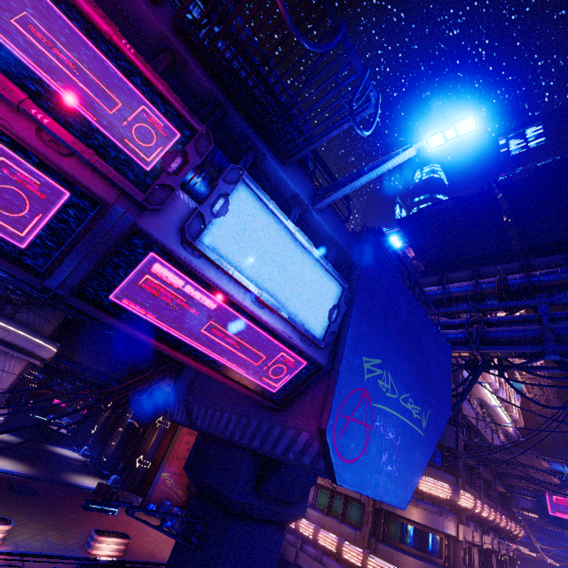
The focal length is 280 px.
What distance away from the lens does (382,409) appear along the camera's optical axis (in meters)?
7.12

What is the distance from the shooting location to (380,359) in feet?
24.5

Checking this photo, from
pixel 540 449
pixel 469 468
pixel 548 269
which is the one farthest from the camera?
pixel 540 449

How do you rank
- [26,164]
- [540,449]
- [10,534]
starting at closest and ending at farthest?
1. [26,164]
2. [10,534]
3. [540,449]

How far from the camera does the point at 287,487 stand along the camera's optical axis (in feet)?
25.8

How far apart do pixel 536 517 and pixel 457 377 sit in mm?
22332

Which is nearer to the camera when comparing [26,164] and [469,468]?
[26,164]

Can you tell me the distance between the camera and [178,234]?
4.30 meters

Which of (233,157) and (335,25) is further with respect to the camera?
(233,157)

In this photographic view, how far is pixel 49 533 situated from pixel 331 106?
25.4m

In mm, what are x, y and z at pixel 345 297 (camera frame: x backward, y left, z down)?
(-6387, -1387, 309)

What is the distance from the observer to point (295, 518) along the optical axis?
8414 millimetres

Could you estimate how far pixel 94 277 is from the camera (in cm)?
411

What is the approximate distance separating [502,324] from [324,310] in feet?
39.9

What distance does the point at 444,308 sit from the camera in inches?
577

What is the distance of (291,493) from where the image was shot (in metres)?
8.06

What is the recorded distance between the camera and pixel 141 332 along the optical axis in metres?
4.62

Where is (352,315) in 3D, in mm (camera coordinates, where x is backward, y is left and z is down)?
(-6879, -1666, 763)

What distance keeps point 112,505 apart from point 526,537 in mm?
64369

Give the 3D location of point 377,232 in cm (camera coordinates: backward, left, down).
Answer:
(-930, -307, -170)

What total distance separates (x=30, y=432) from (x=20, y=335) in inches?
1383

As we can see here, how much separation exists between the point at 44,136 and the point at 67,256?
4.74 ft

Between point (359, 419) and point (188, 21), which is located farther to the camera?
point (359, 419)
